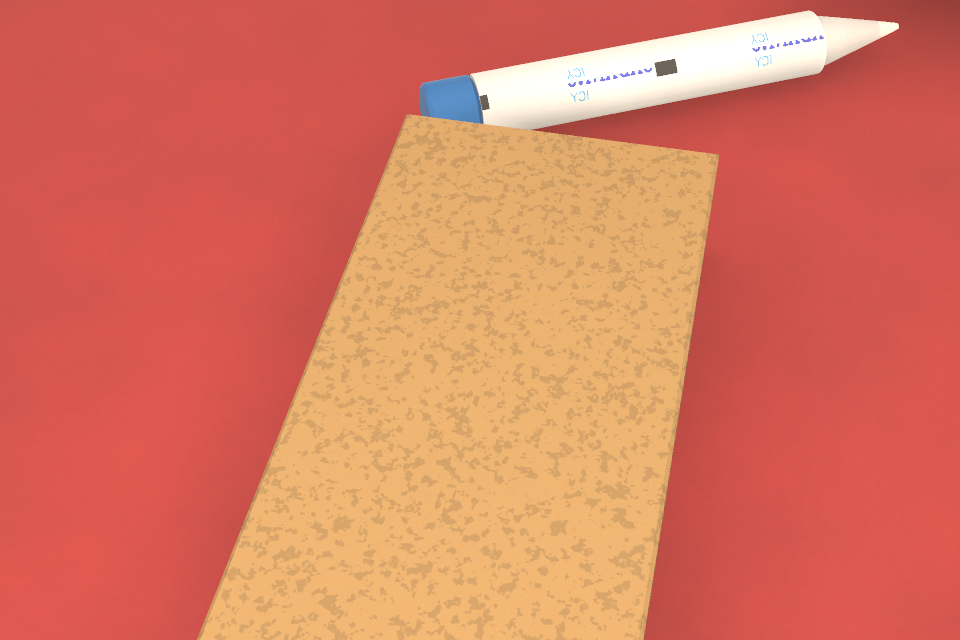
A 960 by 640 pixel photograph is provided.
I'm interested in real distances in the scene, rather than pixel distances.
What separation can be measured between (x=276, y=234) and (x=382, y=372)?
0.083 m

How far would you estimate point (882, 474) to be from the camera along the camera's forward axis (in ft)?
0.910

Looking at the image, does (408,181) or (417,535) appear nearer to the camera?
(417,535)

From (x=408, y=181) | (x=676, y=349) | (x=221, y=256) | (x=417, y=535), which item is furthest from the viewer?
(x=221, y=256)

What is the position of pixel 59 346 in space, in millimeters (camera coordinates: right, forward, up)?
(-97, 306, -6)

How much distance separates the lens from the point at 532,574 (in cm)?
22.8

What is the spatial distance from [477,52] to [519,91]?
0.136 ft

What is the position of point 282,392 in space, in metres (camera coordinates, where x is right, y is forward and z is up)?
(-0.044, 0.295, -0.016)

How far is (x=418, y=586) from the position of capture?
0.746 ft

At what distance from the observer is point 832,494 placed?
0.274 m

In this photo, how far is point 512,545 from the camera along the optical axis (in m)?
0.232

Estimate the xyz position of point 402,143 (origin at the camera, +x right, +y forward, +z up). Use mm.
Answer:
(-18, 303, 40)

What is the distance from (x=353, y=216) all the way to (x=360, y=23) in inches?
3.17

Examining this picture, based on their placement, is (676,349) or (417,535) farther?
(676,349)

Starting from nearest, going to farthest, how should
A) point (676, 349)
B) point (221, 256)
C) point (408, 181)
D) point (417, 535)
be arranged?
1. point (417, 535)
2. point (676, 349)
3. point (408, 181)
4. point (221, 256)

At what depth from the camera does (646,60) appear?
0.345 m

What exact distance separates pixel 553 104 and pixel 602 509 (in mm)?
138

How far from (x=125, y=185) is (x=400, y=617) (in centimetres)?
16.5

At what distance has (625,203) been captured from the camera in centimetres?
28.9

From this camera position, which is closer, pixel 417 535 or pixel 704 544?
pixel 417 535

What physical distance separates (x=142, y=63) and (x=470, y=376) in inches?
6.77

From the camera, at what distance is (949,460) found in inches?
11.00

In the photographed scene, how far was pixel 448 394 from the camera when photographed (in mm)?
255
